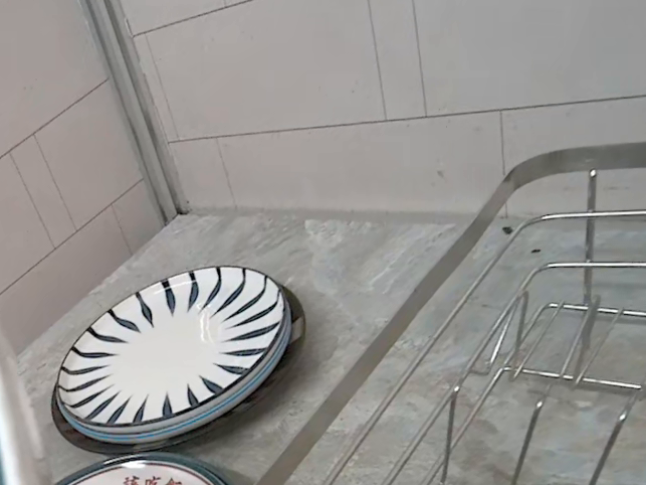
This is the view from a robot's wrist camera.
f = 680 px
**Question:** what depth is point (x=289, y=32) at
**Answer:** 0.741 meters

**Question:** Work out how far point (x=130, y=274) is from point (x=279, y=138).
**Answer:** 0.205 meters

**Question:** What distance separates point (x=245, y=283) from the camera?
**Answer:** 0.626 meters

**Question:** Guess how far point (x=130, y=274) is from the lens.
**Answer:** 0.784 meters

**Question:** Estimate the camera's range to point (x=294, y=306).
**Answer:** 0.589 meters

